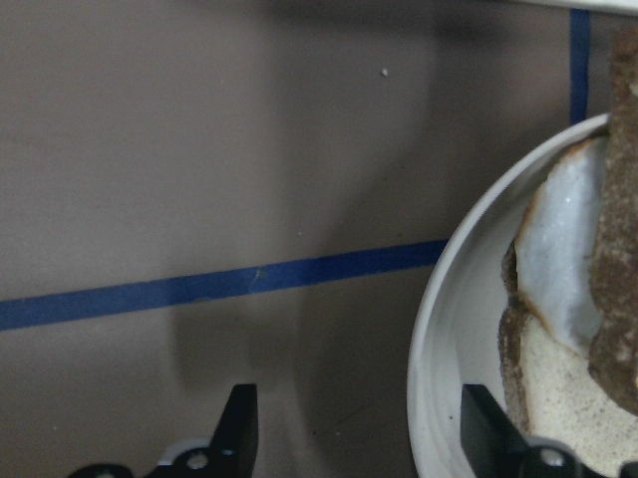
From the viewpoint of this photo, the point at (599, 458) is 19.1 centimetres away.
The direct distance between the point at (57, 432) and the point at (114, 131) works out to 10.3 centimetres.
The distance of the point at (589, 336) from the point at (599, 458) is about 5.9 centimetres.
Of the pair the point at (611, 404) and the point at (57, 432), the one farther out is the point at (611, 404).
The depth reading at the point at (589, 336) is 17.4 centimetres.
